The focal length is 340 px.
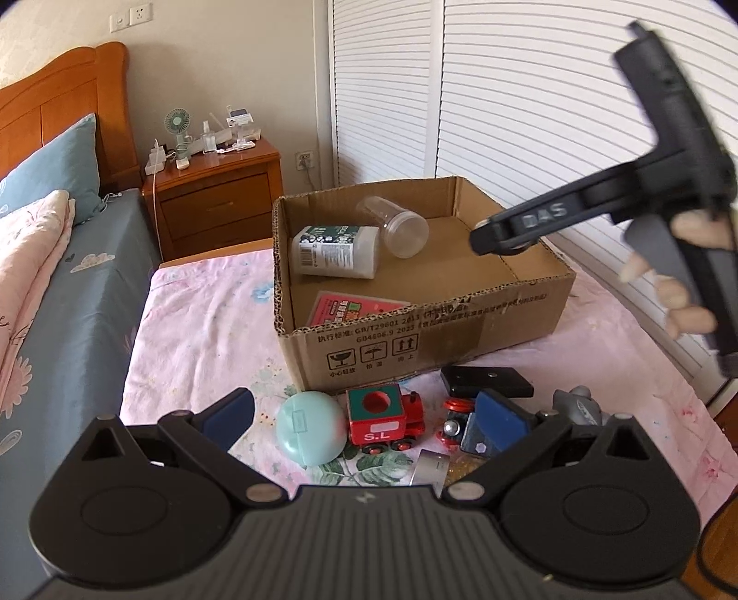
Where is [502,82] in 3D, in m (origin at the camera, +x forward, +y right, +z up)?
(0.514, 0.260, 0.434)

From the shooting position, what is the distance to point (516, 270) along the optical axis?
1.142 feet

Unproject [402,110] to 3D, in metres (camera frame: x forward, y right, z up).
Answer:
(0.863, 0.105, 0.570)

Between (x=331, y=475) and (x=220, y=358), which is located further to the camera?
(x=220, y=358)

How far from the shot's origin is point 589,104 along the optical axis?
14.98 inches

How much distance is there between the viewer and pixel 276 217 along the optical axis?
1.149ft

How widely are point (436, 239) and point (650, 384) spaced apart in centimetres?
30.3

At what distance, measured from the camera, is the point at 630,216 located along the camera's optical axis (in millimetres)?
121

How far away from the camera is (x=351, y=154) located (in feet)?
4.24

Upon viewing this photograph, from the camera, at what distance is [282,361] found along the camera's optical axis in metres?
0.30

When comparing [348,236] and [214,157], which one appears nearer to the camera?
[348,236]

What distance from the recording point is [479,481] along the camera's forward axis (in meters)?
0.06

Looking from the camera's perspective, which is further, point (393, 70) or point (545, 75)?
point (393, 70)

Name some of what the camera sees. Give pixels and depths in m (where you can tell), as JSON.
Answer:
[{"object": "box", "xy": [438, 341], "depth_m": 0.258}, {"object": "mint round case", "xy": [311, 429], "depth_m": 0.224}, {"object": "pink floral cloth", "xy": [203, 337], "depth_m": 0.319}, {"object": "red toy train", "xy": [383, 417], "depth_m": 0.202}, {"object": "black flat block", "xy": [486, 381]}, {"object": "wooden nightstand", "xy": [217, 194], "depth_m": 0.989}]

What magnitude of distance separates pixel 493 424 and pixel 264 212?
1.14m

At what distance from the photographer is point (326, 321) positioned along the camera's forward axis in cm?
29.6

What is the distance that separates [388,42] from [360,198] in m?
0.74

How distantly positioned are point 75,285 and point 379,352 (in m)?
0.70
